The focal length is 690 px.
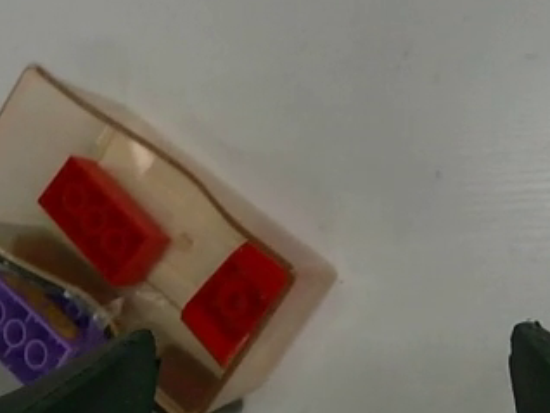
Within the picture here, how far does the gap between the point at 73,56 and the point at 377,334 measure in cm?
22.4

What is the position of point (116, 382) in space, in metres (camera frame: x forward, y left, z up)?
(0.126, 0.028, -0.032)

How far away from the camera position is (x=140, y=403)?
0.139 meters

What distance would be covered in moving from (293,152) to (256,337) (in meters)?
0.091

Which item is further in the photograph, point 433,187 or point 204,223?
point 204,223

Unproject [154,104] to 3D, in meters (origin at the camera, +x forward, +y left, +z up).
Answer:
(0.368, 0.061, 0.052)

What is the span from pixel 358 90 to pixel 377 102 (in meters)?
0.011

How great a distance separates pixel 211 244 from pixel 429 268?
0.110m

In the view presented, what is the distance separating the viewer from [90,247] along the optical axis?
34.5 centimetres

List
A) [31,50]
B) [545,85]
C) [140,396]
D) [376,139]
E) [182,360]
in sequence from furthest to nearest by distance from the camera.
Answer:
[31,50] > [182,360] > [376,139] > [545,85] > [140,396]

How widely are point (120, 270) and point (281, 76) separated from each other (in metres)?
0.122

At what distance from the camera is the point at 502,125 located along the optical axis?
29.5cm

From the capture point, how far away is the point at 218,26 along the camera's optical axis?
1.169 feet

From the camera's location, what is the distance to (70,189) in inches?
13.85

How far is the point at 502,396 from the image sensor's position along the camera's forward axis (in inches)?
11.23

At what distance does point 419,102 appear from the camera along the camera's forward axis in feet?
1.021

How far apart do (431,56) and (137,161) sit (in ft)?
0.527

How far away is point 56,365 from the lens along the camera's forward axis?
323 mm

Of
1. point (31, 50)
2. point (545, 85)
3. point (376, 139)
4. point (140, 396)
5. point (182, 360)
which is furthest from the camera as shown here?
point (31, 50)

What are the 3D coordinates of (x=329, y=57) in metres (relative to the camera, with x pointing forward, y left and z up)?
(0.331, -0.027, 0.071)

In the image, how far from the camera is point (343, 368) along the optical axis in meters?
0.315

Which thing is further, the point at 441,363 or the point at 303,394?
the point at 303,394

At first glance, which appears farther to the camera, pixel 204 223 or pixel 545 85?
pixel 204 223
